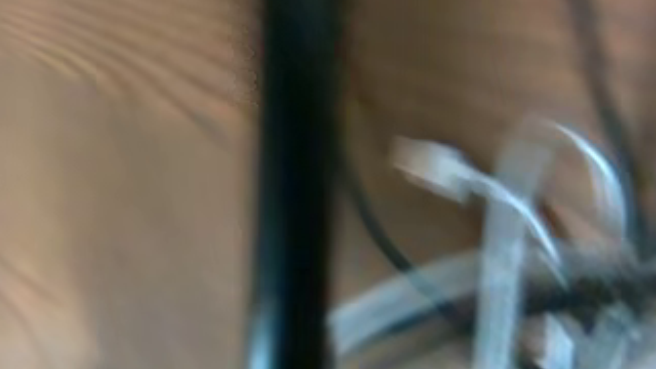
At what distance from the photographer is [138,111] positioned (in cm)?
39.7

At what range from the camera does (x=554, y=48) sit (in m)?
0.221

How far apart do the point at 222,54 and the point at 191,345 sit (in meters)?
0.167

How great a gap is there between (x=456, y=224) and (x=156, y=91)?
209 mm

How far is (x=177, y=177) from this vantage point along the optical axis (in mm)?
374

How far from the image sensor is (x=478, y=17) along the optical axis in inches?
9.36

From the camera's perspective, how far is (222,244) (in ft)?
1.143

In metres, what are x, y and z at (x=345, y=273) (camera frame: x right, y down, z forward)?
(0.006, 0.038, 0.289)

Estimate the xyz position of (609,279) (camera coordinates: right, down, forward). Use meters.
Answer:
(0.083, 0.029, 0.214)

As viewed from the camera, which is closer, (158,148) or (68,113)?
(158,148)

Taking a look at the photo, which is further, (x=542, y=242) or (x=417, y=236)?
(x=417, y=236)

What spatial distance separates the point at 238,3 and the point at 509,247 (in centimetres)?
17.5

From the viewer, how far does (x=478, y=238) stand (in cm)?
24.4

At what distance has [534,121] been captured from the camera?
0.746ft

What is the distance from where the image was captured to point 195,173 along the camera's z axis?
36.0cm

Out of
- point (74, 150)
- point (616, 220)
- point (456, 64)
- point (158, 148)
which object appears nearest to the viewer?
point (616, 220)

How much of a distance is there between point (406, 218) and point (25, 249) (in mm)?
415

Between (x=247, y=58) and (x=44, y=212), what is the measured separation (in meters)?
0.284

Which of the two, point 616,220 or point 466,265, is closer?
point 616,220

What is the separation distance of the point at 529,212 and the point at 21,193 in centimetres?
45.7

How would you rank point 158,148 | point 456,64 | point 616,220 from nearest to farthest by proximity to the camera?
1. point 616,220
2. point 456,64
3. point 158,148

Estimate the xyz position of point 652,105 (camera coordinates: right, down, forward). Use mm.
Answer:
(90, -22, 203)

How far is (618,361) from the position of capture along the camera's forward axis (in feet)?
0.704
